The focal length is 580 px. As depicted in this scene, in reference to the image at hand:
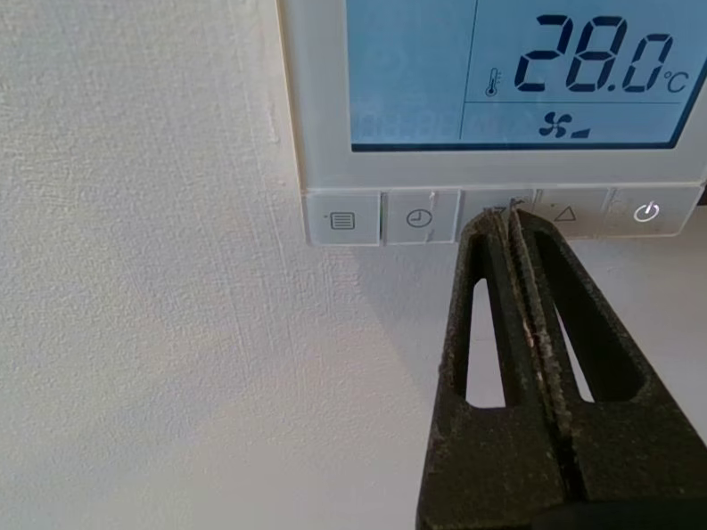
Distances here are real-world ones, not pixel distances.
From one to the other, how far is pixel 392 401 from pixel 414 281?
6.1 centimetres

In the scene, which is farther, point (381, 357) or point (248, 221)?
point (381, 357)

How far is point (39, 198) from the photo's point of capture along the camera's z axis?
0.14 m

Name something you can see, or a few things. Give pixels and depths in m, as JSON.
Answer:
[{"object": "glossy pale-blue screen", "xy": [529, 40], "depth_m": 0.090}, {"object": "finely grained matt wall", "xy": [73, 288], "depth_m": 0.156}, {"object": "control panel", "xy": [511, 167], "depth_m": 0.109}, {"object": "buttons", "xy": [419, 219], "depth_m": 0.118}]

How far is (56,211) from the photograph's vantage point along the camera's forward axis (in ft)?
0.46

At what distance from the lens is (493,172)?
109mm

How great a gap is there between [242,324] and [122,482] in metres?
0.10

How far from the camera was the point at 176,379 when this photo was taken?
0.610 ft

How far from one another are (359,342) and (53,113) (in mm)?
99

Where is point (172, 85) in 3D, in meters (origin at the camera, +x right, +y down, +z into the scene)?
(-0.035, -0.035, 0.117)

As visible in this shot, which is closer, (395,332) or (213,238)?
(213,238)

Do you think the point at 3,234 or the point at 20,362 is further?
the point at 20,362

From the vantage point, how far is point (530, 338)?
0.09m

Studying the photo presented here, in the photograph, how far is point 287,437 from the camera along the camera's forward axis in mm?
215

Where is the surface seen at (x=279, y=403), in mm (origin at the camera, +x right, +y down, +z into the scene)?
(-24, 47, 199)

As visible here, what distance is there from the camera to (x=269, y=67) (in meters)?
0.12

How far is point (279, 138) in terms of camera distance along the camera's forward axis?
4.98 inches

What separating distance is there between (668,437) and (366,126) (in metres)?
0.07
